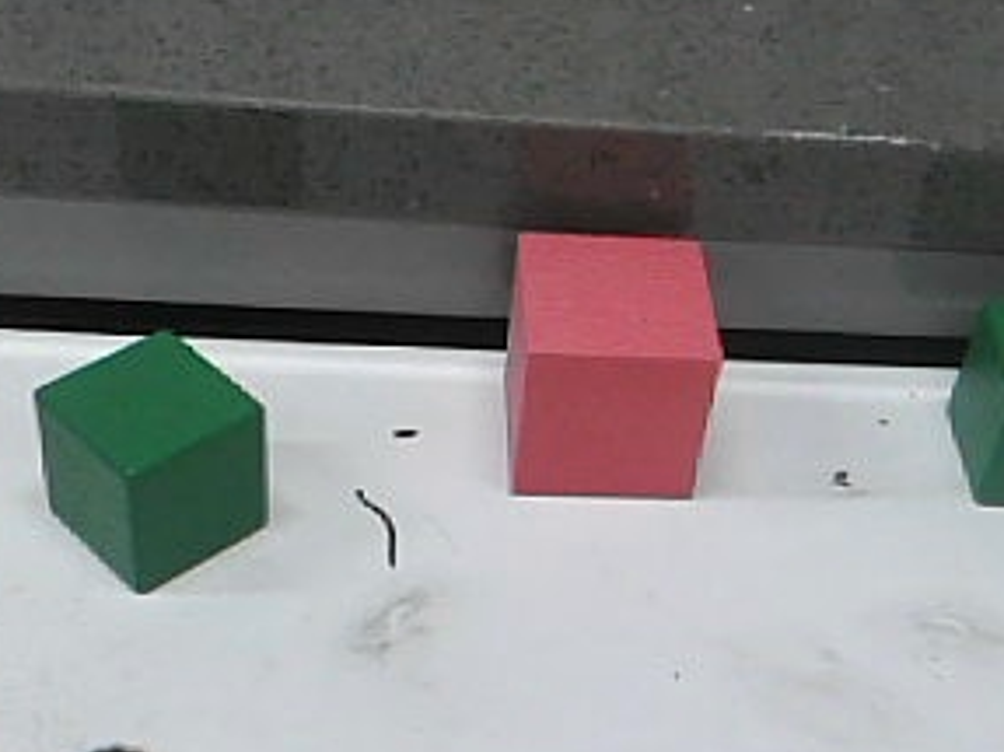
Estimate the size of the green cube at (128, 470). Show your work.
True span: about 6.9 cm
Edges: (57, 510), (252, 401)
Span in pixels = sqrt((252 - 57)^2 + (510 - 401)^2) = 223 px
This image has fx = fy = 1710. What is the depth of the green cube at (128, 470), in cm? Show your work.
Distance = focal length * true span / span in pixels = 1710 * 6.9 / 223 = 52.9 cm
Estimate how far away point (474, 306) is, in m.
0.593
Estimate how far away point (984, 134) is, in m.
0.550
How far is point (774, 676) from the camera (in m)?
0.503
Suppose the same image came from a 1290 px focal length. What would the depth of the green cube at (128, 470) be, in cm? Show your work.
Distance = focal length * true span / span in pixels = 1290 * 6.9 / 223 = 39.9 cm
